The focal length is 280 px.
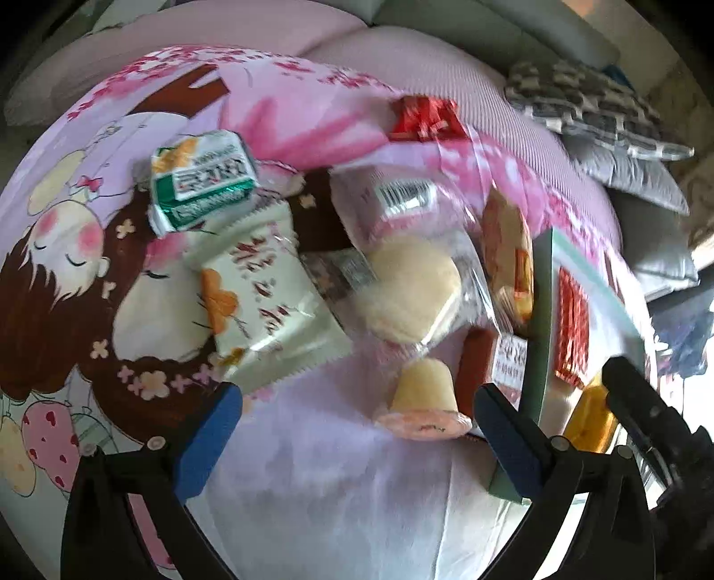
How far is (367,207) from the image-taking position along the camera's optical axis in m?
0.135

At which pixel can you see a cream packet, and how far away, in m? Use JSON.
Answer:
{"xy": [263, 299], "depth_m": 0.122}

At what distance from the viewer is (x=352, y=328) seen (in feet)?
0.450

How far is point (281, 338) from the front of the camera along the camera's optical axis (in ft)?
0.405

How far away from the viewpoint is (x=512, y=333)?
0.152 meters

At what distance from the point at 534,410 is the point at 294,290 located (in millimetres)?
160

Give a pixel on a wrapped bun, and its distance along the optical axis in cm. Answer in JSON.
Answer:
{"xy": [416, 286], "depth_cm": 12.1}

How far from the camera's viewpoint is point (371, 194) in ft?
0.444

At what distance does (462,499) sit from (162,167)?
271 mm

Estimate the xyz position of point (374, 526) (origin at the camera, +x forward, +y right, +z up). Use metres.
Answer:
(0.116, 0.010, -0.121)

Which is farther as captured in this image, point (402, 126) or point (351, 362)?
point (402, 126)

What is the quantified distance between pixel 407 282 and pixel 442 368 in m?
0.047

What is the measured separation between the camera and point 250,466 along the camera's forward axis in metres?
0.111

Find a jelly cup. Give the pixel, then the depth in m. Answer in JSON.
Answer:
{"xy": [424, 397], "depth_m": 0.117}

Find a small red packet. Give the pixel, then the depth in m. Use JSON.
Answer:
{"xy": [424, 118], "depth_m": 0.190}

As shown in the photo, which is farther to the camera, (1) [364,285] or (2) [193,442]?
(1) [364,285]

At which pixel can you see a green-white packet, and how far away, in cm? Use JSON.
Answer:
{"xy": [204, 180], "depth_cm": 12.2}

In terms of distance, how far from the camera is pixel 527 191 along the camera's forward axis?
0.816ft

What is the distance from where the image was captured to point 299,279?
0.131m

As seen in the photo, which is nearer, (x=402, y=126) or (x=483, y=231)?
(x=483, y=231)

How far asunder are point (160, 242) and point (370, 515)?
0.195 m

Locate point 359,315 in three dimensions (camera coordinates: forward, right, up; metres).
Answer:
(0.132, 0.002, -0.004)
